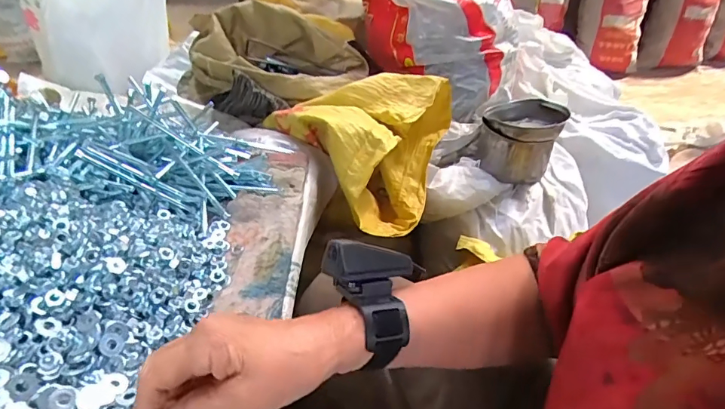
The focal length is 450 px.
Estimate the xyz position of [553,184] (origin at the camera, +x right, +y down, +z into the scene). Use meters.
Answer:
(0.362, -0.038, 0.858)

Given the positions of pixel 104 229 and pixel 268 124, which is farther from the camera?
pixel 268 124

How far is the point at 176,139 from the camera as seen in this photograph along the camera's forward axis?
1.781ft

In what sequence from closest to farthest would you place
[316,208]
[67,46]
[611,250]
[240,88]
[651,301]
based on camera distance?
[651,301] → [611,250] → [316,208] → [240,88] → [67,46]

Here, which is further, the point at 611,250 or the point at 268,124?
the point at 268,124

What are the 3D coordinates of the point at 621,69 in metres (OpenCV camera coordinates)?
(1.358, -0.710, 2.377)

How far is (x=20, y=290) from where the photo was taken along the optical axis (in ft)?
1.205

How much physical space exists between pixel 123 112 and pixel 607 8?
2.608m

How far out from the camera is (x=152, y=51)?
45.84 inches

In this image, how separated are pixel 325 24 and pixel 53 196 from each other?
64.7 cm

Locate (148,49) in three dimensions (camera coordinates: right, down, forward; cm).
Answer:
(-54.7, -39.5, 115.7)

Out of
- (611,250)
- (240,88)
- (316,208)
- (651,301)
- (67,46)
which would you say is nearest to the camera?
(651,301)

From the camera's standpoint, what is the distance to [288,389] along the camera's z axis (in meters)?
0.292

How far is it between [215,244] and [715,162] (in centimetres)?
42.7

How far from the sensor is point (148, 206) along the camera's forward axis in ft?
1.672

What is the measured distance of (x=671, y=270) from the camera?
0.241 metres

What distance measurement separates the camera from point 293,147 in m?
0.641

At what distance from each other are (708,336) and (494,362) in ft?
0.607

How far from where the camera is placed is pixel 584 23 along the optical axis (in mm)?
2456

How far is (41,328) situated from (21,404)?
0.060 metres

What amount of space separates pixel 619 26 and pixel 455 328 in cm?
253.0

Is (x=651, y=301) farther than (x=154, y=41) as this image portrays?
No

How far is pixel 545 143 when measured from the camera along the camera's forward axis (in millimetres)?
789
